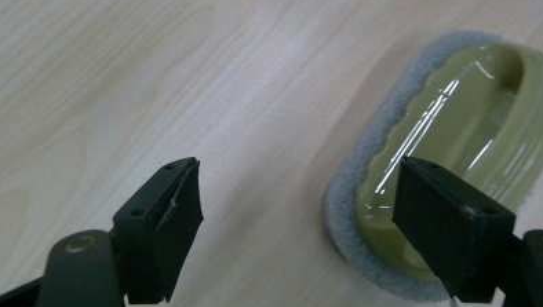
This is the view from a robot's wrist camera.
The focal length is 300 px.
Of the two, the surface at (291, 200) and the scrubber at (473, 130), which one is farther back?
When the surface at (291, 200) and the scrubber at (473, 130) are compared by camera distance, the farther is the surface at (291, 200).
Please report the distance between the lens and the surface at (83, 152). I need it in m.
The camera is separated from the surface at (83, 152) by 0.155 metres.
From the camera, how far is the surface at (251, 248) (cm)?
The z-distance from the camera to the surface at (251, 248) is 15.3 centimetres.
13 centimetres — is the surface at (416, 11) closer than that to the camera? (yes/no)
no
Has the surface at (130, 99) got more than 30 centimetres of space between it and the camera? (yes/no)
no
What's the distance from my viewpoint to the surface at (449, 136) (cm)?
The range from the camera to the surface at (449, 136) is 13.2 centimetres.
